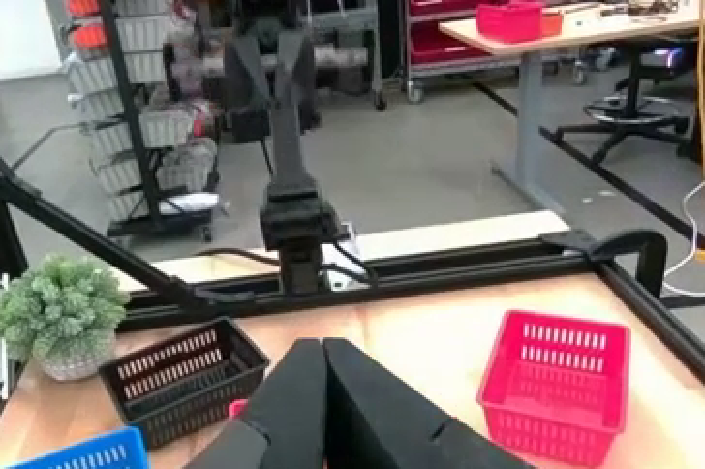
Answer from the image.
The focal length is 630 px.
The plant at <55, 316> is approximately thirteen centimetres in width.
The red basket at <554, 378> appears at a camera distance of sixty-one centimetres.
